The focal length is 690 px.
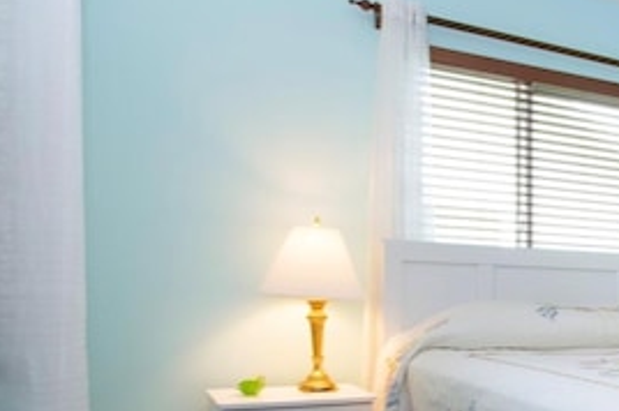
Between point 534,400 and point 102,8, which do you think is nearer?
point 534,400

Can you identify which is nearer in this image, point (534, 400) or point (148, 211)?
point (534, 400)

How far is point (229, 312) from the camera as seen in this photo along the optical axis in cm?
273

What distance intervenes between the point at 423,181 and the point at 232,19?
3.13ft

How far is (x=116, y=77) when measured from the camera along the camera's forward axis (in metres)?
2.76

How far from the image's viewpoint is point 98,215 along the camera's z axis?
2.68m

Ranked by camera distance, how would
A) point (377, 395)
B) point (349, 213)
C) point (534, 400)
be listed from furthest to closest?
1. point (349, 213)
2. point (377, 395)
3. point (534, 400)

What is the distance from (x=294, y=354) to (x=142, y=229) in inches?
28.3

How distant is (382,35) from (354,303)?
43.2 inches

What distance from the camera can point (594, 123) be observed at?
3241mm

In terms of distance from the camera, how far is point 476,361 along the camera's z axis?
6.90ft

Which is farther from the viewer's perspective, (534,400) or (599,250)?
(599,250)

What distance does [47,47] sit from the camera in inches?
70.1

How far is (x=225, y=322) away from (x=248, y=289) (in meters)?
0.15

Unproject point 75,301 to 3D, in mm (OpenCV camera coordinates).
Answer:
(-547, 244, 1831)

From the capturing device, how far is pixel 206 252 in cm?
274

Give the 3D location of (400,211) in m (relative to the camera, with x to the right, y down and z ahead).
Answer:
(0.38, 0.03, 2.80)

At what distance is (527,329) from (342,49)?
54.0 inches

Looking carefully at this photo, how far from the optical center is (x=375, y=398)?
2428 mm

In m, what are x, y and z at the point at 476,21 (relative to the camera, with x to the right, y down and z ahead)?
(0.76, -0.82, 3.12)

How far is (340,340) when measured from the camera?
2800mm

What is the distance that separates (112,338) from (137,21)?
114 centimetres

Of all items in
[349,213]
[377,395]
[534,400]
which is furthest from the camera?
[349,213]
